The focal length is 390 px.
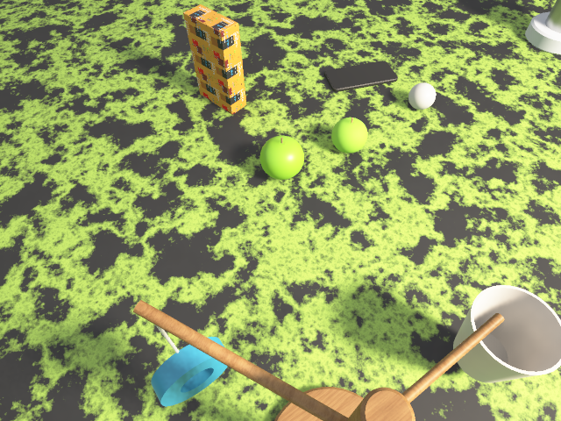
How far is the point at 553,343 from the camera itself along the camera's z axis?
38.4 cm

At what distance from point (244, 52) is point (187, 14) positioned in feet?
0.783

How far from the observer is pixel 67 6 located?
1009 mm

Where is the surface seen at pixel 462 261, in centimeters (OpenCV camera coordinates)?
(26.0, 7.3, 55.9)

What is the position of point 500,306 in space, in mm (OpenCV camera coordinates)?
(240, 105, 426)

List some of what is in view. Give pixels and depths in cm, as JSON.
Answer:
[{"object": "cup", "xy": [514, 338], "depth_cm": 43.6}, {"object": "ball", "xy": [422, 96], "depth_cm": 71.8}, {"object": "box", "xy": [216, 57], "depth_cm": 66.8}]

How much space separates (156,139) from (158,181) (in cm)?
10.5

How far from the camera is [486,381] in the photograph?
0.422m

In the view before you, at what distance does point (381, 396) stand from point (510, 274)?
1.464 ft

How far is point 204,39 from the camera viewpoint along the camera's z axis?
0.661 meters

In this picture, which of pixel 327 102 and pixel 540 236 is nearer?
pixel 540 236

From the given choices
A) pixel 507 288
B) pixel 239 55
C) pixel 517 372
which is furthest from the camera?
pixel 239 55

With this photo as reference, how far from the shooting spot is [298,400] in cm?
24.4

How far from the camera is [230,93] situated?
714 millimetres

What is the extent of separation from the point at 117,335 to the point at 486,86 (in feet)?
2.646

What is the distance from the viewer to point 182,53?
2.873 feet

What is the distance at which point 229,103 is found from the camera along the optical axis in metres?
0.734

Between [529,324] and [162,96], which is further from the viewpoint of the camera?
[162,96]
